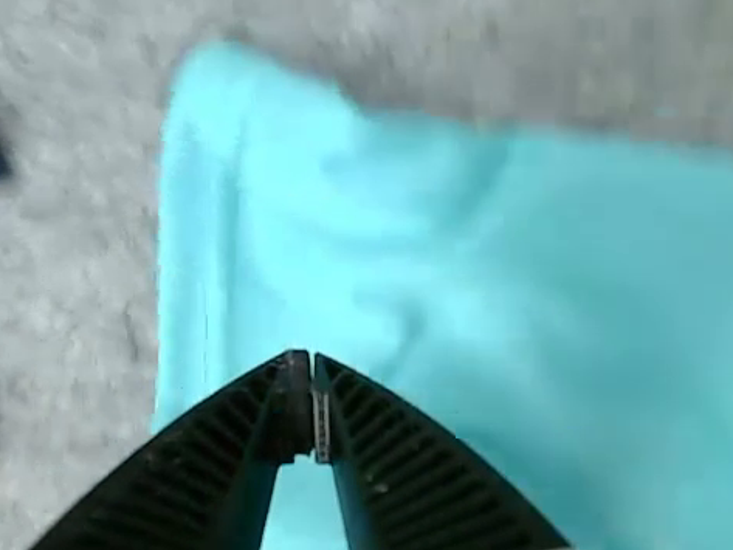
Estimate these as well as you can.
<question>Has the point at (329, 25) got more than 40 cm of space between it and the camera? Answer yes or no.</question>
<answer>No</answer>
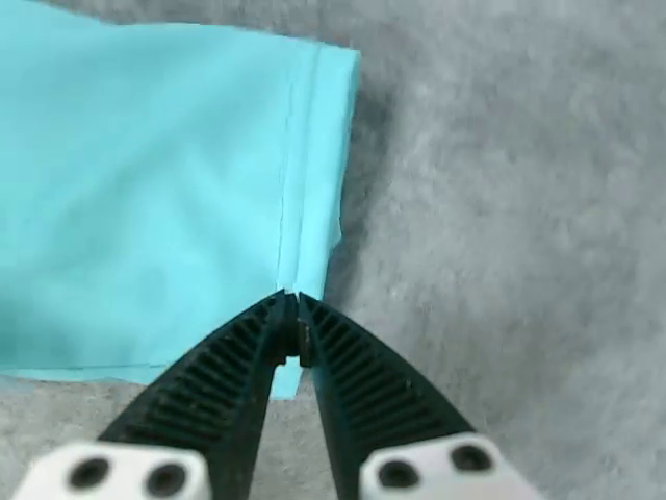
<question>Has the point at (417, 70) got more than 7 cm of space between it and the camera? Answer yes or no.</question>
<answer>Yes</answer>
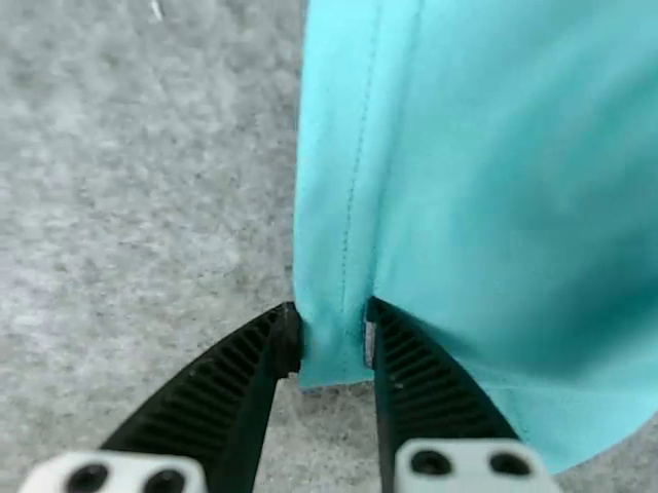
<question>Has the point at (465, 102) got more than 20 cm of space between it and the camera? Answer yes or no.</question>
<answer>No</answer>
